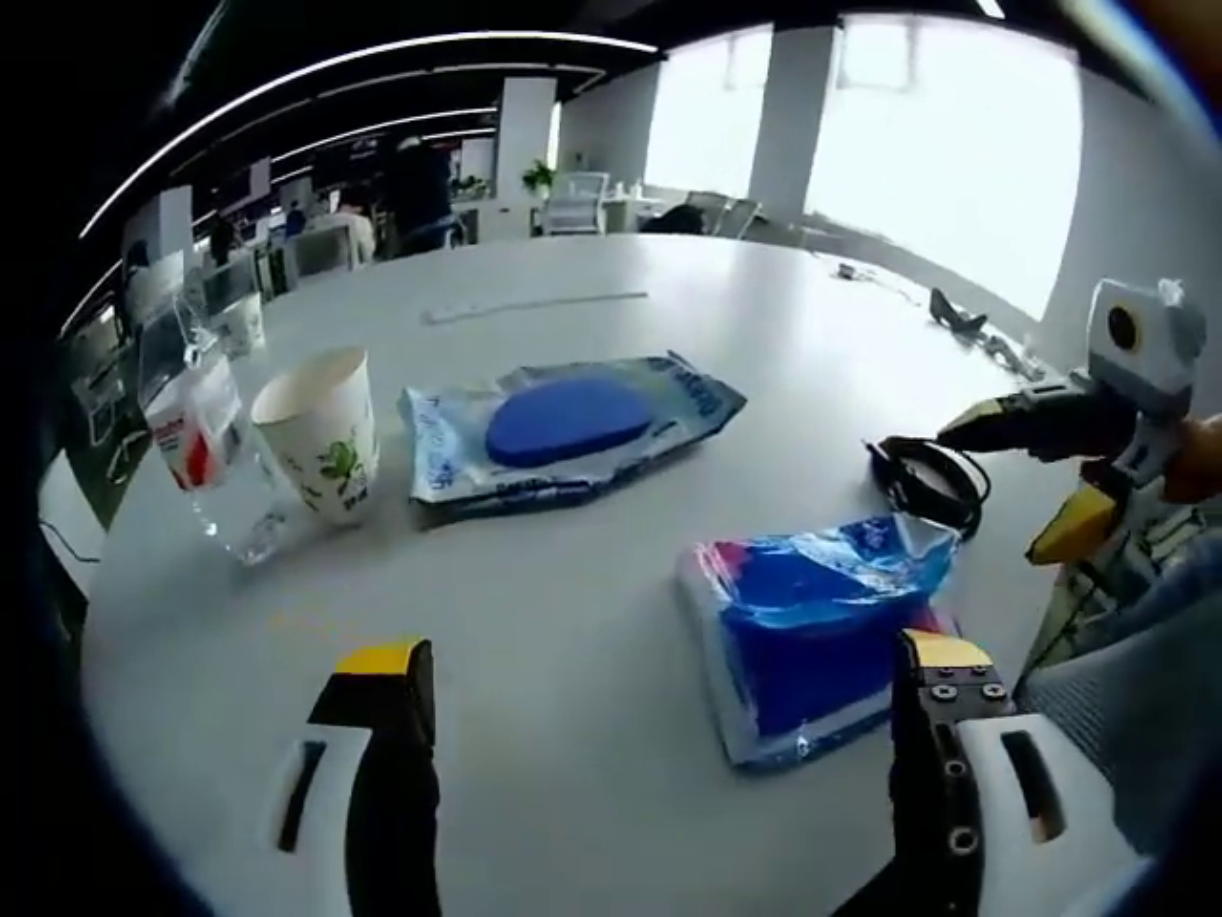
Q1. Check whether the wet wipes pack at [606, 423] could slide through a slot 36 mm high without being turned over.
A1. Yes.

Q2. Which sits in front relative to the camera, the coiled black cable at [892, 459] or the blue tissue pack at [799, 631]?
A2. In this photo, of the coiled black cable at [892, 459] and the blue tissue pack at [799, 631], the one closer to the camera is the blue tissue pack.

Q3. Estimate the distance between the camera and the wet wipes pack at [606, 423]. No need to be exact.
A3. The range from the camera to the wet wipes pack at [606, 423] is 256 mm.

